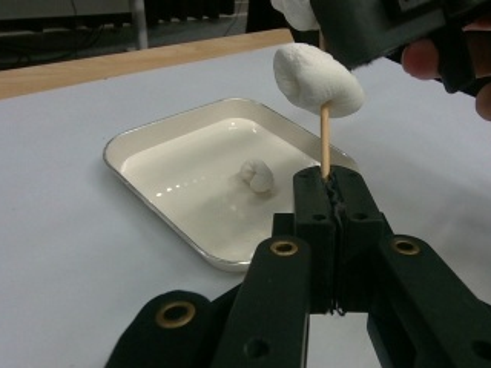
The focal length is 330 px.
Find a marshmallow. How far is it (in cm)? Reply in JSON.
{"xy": [313, 80], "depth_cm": 8.7}
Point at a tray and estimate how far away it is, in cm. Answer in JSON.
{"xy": [177, 158], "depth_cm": 26.6}
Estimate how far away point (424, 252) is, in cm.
7.2
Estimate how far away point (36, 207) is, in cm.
20.9
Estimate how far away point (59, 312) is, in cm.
16.6
